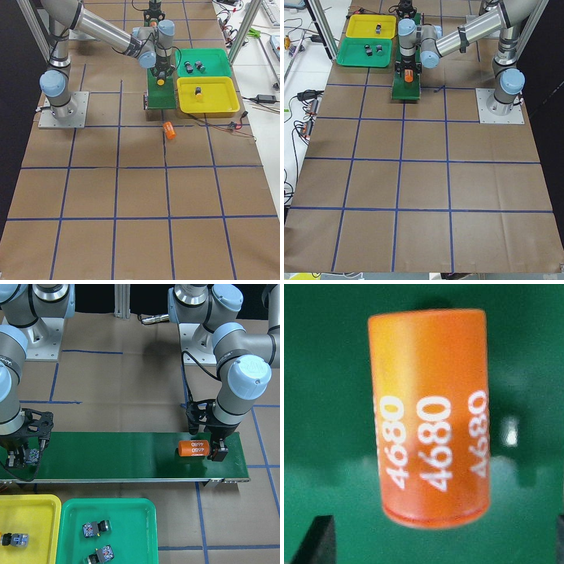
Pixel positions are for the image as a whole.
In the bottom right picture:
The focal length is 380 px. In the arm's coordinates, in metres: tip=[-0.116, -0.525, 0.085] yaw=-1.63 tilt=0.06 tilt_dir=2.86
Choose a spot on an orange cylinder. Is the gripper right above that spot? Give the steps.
Orange cylinder: pixel (430, 418)
Going straight down, the gripper lands at: (444, 499)
Gap right in the picture ≈ -0.007 m
Gap up in the picture ≈ 0.049 m
Picture right, in the arm's axes = (cos(yaw), sin(yaw)) = (cos(-1.63), sin(-1.63)) = (-0.059, -0.998)
Picture up, in the arm's axes = (-sin(yaw), cos(yaw)) = (0.998, -0.059)
Move = gap right × picture right + gap up × picture up = -0.007 × (-0.059, -0.998) + 0.049 × (0.998, -0.059) = (0.049, 0.004) m
New position = tip + move = (-0.116, -0.525) + (0.049, 0.004) = (-0.067, -0.521) m
Length of the move = √(0.049² + 0.004²) = 0.049 m
Lined up (within 0.02 m)? 0.049 ≥ 0.02, so no
